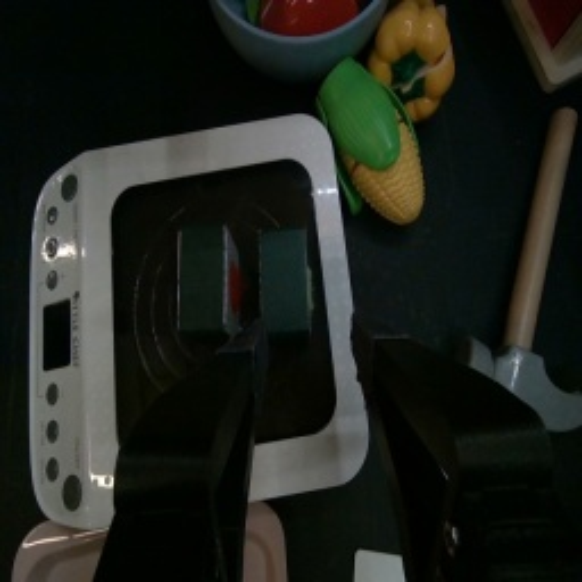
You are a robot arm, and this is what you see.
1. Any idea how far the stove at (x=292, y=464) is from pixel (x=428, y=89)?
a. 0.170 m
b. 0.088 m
a.
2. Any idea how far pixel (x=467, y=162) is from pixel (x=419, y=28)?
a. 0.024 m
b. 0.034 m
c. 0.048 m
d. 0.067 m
d.
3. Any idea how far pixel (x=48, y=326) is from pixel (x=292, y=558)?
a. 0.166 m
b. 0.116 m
a.
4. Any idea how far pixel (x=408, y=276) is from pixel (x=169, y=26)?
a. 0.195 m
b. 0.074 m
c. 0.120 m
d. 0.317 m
a.
